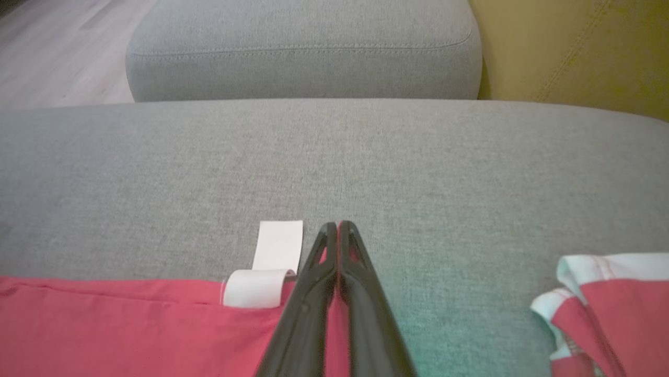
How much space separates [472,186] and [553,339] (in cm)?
8.9

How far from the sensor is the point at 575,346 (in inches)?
4.03

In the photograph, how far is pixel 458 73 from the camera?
0.34m

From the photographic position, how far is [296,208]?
0.16m

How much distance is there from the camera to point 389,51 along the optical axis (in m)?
0.33

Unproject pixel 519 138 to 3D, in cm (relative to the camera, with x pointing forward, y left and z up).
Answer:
(19.0, -13.9, 5.3)

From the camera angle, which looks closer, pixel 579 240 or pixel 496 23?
pixel 579 240

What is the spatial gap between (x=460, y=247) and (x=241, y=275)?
0.12 metres

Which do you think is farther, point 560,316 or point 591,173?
point 591,173

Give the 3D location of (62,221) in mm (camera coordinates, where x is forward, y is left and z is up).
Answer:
(158, 176, -8)

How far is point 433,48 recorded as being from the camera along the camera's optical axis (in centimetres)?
32.7

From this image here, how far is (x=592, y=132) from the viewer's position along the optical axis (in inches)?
7.77

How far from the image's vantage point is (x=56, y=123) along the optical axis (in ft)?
0.75

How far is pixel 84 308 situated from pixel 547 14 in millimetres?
483

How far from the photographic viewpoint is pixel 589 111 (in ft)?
0.73

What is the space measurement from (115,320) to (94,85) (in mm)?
1241

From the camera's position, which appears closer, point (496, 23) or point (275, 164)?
point (275, 164)
